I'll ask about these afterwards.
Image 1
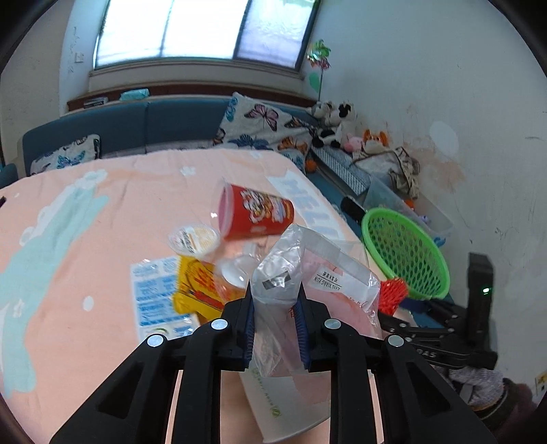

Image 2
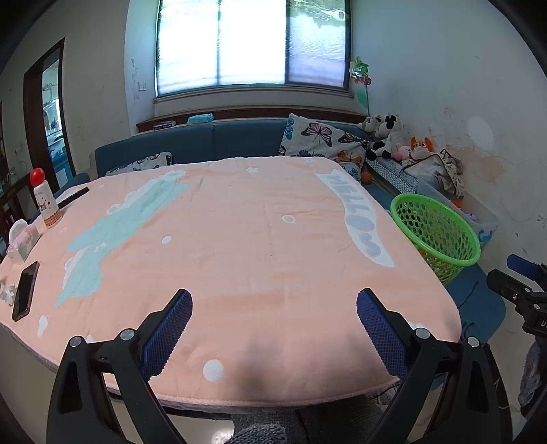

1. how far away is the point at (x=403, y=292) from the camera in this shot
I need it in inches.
10.0 inches
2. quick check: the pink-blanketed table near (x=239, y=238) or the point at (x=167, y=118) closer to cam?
The pink-blanketed table near (x=239, y=238)
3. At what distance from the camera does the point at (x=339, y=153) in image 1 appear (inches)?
47.0 inches
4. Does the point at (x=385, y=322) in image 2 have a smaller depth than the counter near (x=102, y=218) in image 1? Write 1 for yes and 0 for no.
1
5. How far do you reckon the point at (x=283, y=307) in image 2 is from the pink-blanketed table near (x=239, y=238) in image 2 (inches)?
5.8 inches
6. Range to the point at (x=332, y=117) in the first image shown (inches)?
47.9 inches
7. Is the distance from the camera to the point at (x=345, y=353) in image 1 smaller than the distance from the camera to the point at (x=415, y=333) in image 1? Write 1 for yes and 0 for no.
1
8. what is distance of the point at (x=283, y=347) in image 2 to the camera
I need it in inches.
7.9 inches
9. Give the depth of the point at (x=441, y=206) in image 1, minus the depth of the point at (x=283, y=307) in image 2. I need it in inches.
21.9 inches
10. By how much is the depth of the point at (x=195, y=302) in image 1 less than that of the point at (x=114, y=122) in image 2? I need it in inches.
39.1 inches
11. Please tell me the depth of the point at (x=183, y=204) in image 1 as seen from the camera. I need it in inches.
13.8 inches
